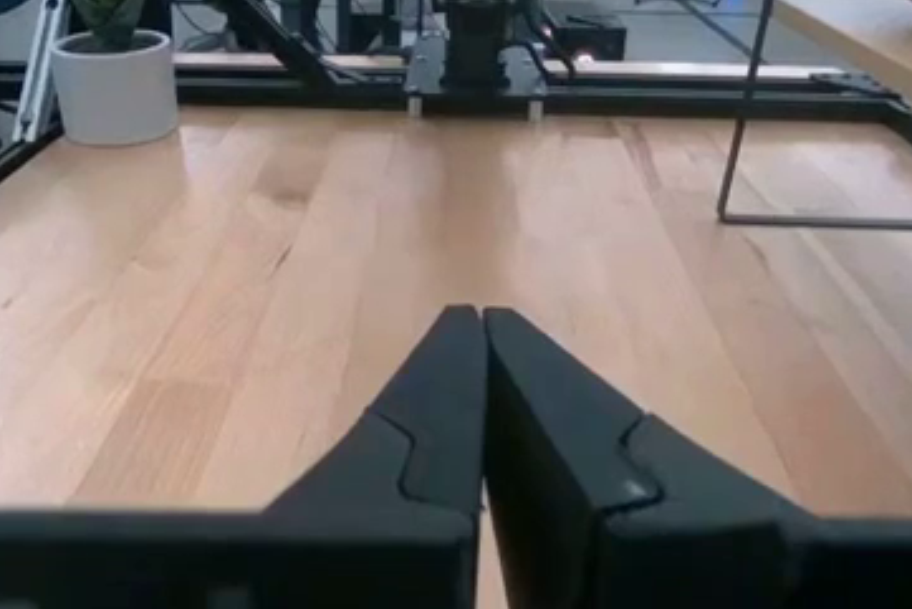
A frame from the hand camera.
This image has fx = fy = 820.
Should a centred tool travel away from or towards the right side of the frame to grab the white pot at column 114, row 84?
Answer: Away from.
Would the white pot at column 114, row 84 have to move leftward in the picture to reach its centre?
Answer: No.
